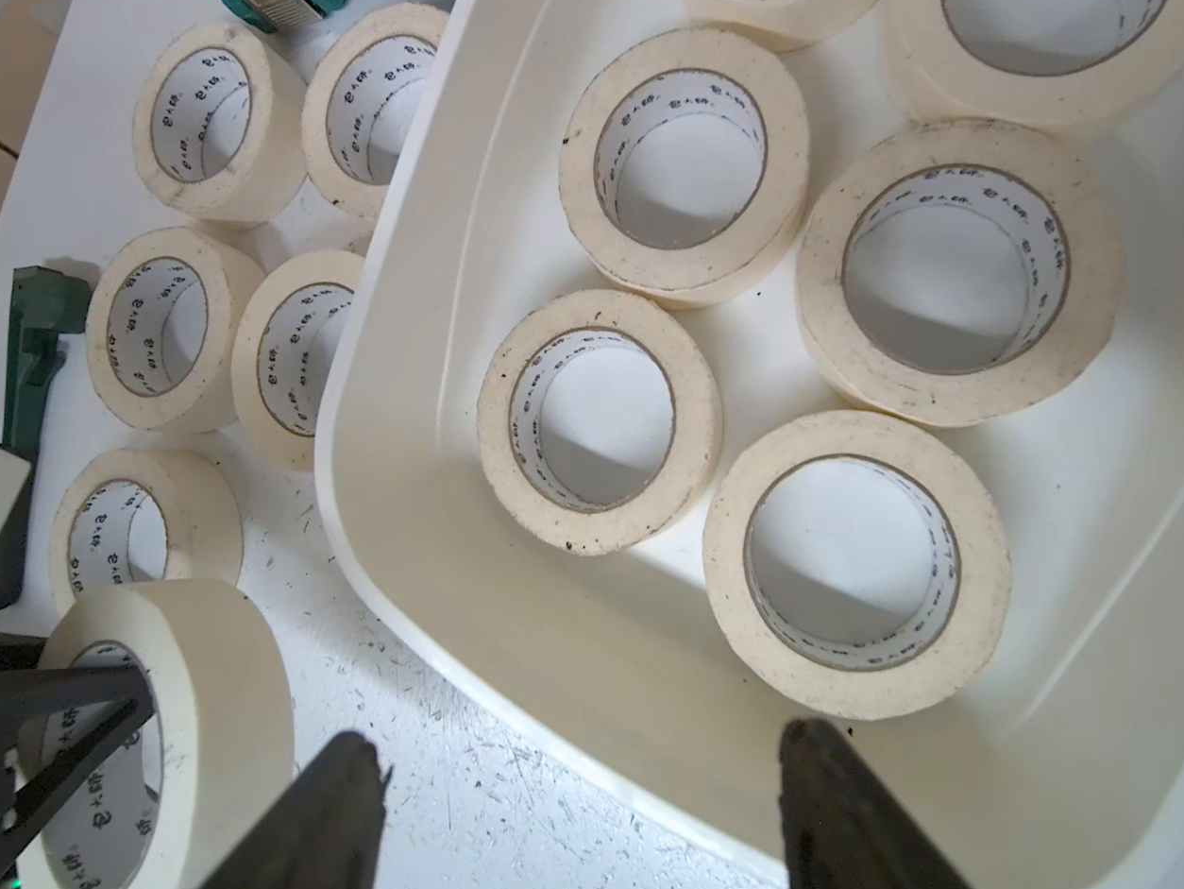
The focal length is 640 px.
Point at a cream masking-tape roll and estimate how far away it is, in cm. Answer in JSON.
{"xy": [218, 110], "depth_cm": 42.3}
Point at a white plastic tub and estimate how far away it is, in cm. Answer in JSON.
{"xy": [1112, 665], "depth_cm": 22.7}
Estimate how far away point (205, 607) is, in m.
0.26
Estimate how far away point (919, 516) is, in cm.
28.2
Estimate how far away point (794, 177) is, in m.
0.28
